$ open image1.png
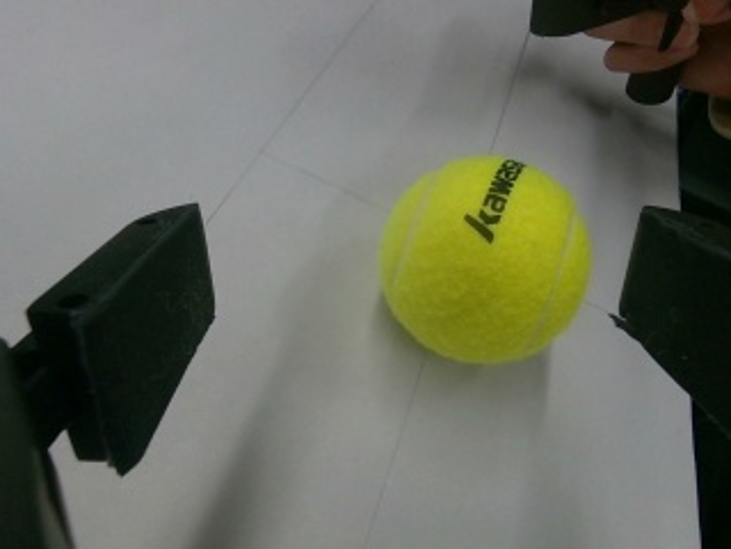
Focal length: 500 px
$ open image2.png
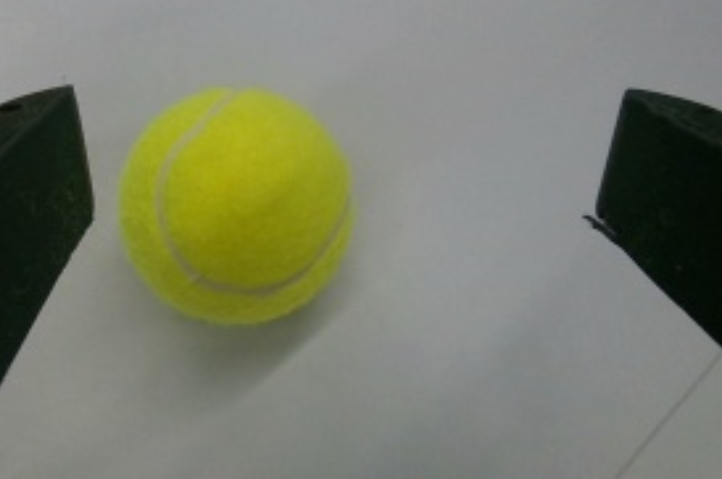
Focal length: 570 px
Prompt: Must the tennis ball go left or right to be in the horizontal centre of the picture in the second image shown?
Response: Right.

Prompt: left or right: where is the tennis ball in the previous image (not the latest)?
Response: Right.

